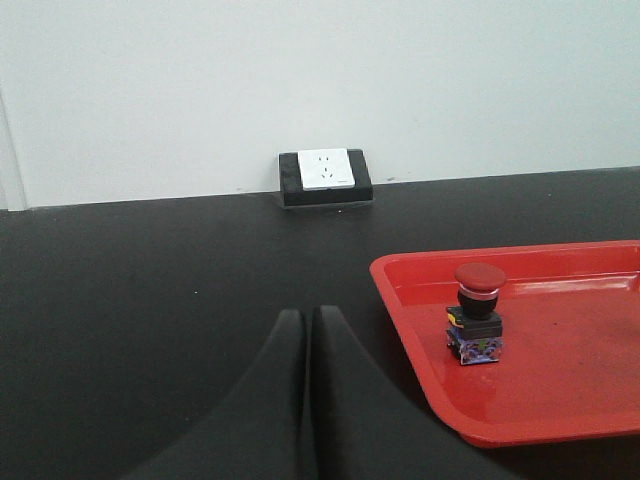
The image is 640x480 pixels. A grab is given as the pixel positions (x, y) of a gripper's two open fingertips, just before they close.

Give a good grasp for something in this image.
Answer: [[450, 289], [509, 325]]

